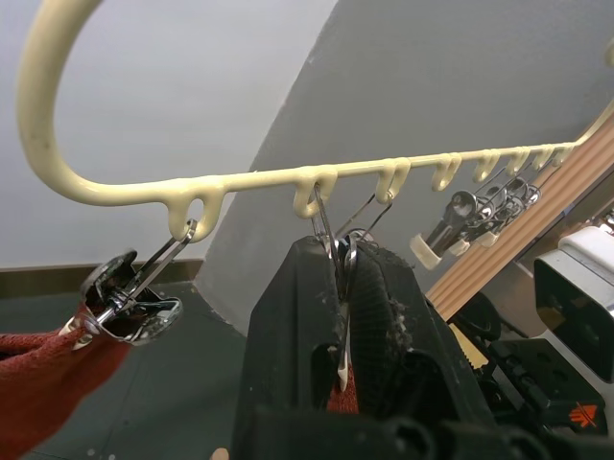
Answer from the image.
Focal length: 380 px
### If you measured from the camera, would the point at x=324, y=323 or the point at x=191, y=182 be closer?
the point at x=324, y=323

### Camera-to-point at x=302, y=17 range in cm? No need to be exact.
80 centimeters

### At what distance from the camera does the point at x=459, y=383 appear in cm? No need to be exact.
6 centimeters

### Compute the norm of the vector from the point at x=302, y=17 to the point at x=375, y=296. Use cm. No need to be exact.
86 centimeters

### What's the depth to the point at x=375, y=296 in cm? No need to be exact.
8 centimeters

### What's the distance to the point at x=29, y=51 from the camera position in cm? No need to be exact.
7 centimeters

